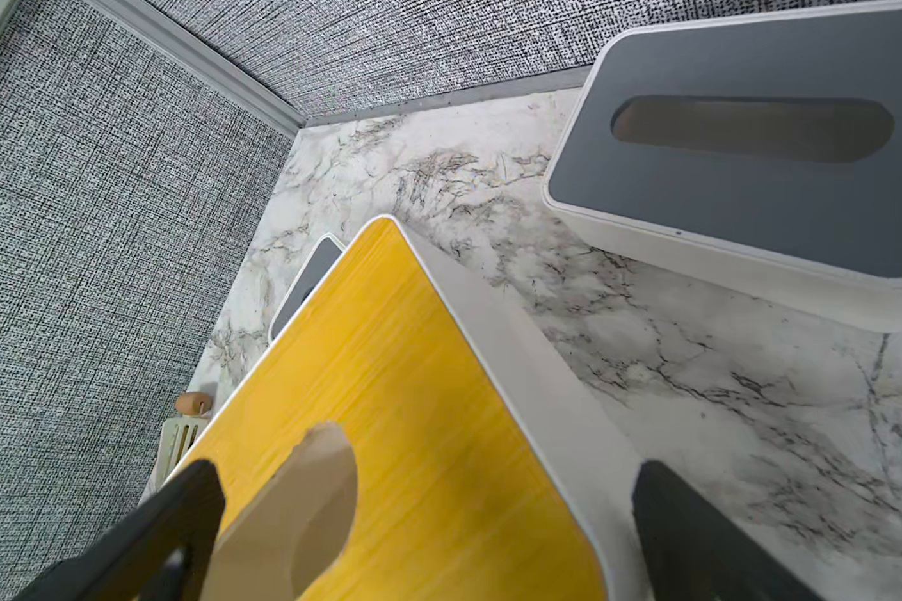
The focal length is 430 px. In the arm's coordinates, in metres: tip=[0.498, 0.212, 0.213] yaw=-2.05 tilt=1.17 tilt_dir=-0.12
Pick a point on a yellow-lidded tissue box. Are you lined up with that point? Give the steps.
Yellow-lidded tissue box: at (414, 407)
Going straight down, the gripper lands at: (465, 496)
Error right in the image ≈ -0.015 m
Error up in the image ≈ 0.020 m
Image right, in the arm's axes = (cos(yaw), sin(yaw)) = (cos(-2.05), sin(-2.05)) = (-0.461, -0.887)
Image up, in the arm's axes = (-sin(yaw), cos(yaw)) = (0.887, -0.461)
Move = error right × image right + error up × image up = -0.015 × (-0.461, -0.887) + 0.020 × (0.887, -0.461) = (0.025, 0.004) m
Target = tip + move = (0.498, 0.212) + (0.025, 0.004) = (0.523, 0.216) m
Length of the move = √(0.025² + 0.004²) = 0.025 m
Lined up (within 0.02 m)? 0.025 ≥ 0.02, so no
